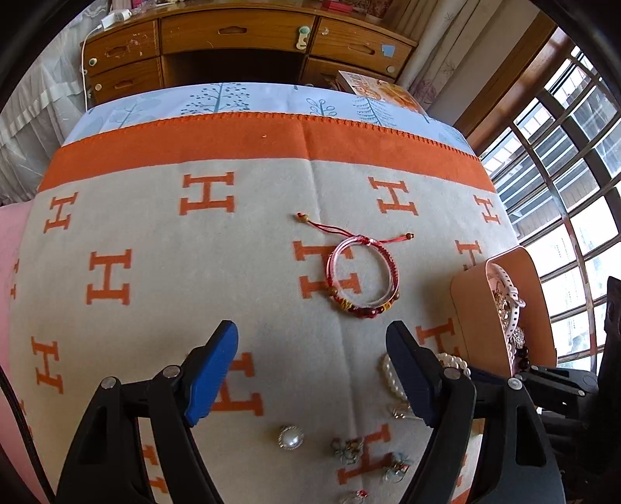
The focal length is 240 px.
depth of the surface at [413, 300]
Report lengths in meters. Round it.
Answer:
0.18 meters.
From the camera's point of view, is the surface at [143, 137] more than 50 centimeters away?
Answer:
No.
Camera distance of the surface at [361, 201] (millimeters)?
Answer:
207 millimeters.
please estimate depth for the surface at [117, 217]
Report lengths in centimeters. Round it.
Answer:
15 centimeters.
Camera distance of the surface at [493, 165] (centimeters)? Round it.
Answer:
66 centimeters.
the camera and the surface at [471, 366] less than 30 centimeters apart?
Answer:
Yes.
